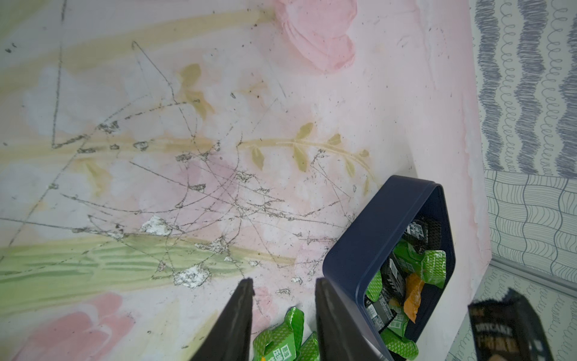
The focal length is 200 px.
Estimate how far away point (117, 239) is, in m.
0.144
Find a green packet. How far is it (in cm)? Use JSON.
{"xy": [275, 344], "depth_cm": 21.5}
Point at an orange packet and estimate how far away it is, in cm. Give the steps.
Pixel: (415, 283)
Opposite edges: (408, 316), (416, 274)
Size in pixels = sqrt((416 - 408)^2 + (316 - 274)^2) = 43 px
Actual size: about 5.9 cm
Depth = focal length * actual size / size in pixels = 200 * 5.9 / 43 = 27.4 cm
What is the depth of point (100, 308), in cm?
14.4
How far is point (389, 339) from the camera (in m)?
0.290
